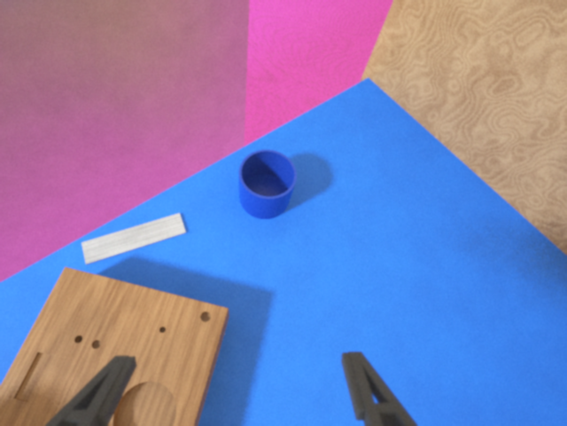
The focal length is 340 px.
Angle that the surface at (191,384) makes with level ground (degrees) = 0
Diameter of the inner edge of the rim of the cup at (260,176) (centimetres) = 5.9
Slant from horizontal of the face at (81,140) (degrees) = 90
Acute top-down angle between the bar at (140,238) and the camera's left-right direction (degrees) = 23
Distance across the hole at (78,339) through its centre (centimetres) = 0.6
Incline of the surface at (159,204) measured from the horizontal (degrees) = 0
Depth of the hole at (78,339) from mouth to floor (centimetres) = 0.9
